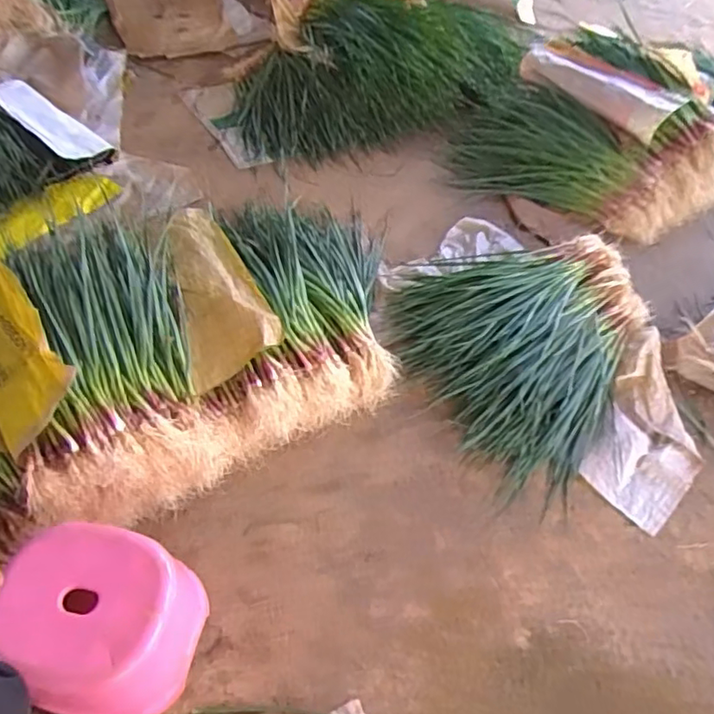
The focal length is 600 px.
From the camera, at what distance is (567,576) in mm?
1230

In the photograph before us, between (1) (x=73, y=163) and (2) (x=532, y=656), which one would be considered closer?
(2) (x=532, y=656)

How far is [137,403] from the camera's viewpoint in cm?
123.3

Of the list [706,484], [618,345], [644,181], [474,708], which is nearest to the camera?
[474,708]

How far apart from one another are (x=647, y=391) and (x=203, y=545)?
1120mm

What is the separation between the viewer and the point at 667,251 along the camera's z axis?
1.92 metres

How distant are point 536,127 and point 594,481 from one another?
1.25 meters

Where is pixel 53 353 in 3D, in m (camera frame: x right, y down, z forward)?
(-0.585, -0.007, 1.150)

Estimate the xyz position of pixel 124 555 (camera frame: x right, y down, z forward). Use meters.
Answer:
(-0.395, 0.337, 1.016)

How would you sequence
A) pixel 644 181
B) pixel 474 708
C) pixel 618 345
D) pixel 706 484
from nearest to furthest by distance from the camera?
1. pixel 474 708
2. pixel 706 484
3. pixel 618 345
4. pixel 644 181

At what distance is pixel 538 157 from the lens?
2041 millimetres

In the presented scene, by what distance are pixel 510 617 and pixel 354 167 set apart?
62.80 inches

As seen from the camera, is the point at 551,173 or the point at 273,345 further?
the point at 551,173

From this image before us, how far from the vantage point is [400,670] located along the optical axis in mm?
1114

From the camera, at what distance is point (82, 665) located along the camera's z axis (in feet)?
2.96

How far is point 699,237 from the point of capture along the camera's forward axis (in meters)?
1.95

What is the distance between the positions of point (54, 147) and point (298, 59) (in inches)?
38.54

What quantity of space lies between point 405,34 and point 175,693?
7.233ft

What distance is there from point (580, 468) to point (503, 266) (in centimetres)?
57.5

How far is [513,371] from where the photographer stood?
4.742ft

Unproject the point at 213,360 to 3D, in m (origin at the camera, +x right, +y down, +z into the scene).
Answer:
(-0.329, 0.009, 1.367)

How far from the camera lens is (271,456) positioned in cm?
137.9

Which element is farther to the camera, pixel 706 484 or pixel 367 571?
pixel 706 484
